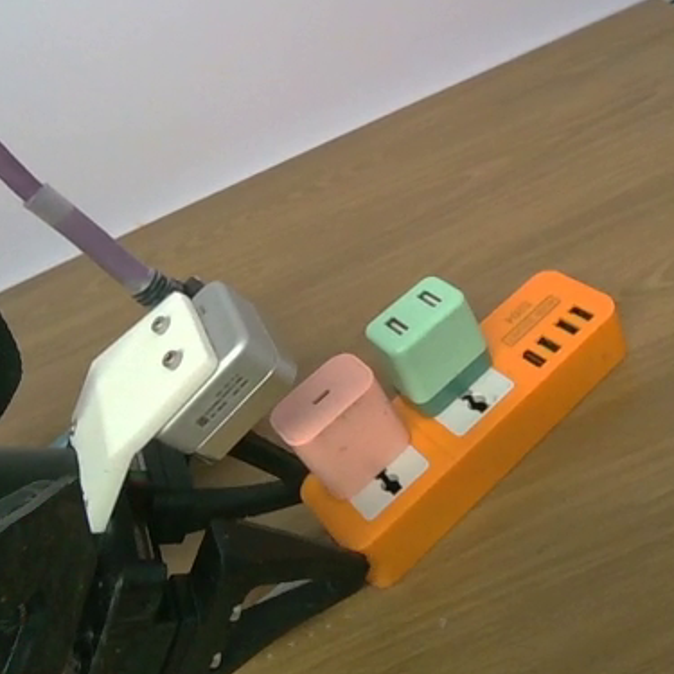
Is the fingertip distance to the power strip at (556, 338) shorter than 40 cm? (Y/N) Y.
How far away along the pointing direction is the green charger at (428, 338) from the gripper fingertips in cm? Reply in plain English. Estimated 17.3 cm.
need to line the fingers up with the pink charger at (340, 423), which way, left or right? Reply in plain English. Left, I think.
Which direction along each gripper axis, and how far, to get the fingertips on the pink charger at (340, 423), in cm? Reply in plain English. Shift 2.7 cm left, 9.8 cm down and 15.0 cm forward.
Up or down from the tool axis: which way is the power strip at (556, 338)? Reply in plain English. For pointing at the power strip at (556, 338), the required vertical shift in the gripper's own frame is down.
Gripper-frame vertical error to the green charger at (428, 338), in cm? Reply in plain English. It's 7.3 cm down in the gripper's frame.
